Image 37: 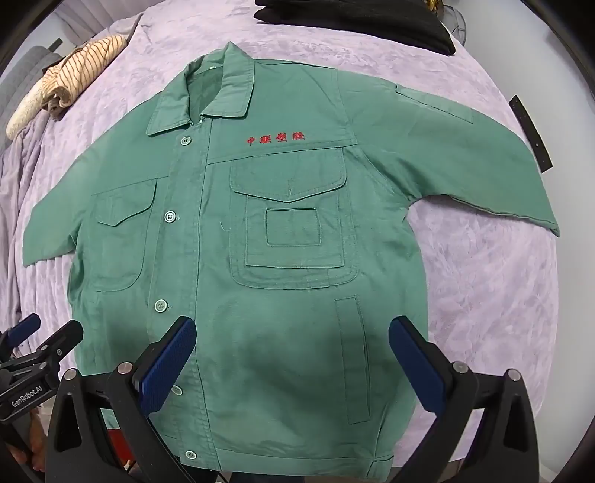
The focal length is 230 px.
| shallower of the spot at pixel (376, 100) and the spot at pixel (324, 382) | The spot at pixel (324, 382) |
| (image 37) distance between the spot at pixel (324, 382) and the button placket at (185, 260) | 20 cm |
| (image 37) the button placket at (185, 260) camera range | 25 cm |
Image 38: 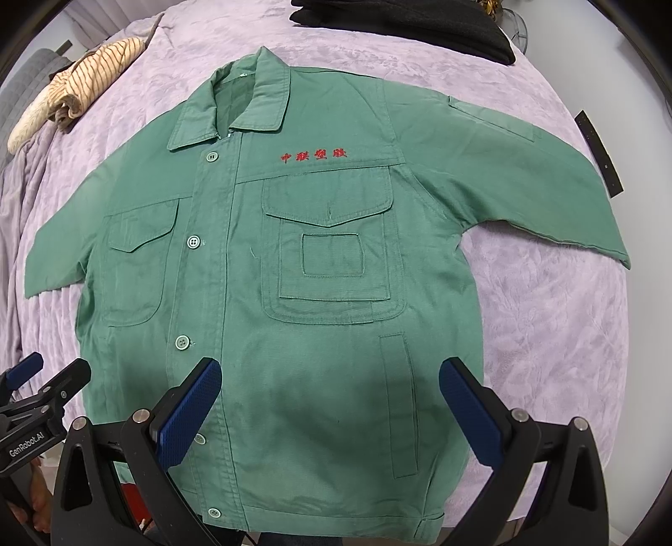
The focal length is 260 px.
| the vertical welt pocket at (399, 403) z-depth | 21 cm |
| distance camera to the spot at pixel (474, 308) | 22 cm |
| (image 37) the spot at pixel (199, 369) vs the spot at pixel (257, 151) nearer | The spot at pixel (199, 369) |
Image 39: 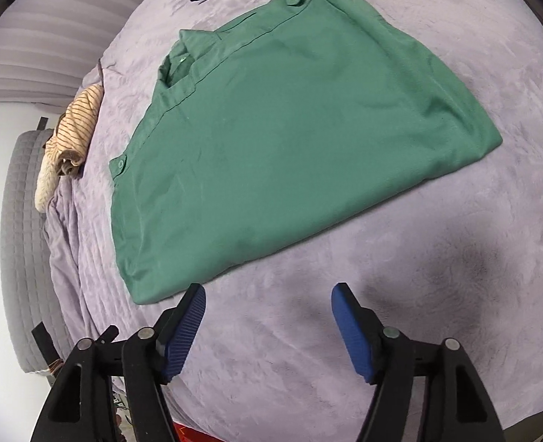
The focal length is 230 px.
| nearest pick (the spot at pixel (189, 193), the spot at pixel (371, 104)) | The spot at pixel (371, 104) |
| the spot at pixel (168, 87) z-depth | 29 cm |
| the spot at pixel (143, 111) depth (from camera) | 35 cm |
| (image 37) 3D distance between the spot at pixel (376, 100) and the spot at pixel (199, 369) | 41 cm |
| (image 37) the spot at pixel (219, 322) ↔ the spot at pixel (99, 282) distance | 21 cm |
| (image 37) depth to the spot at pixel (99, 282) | 25 cm |
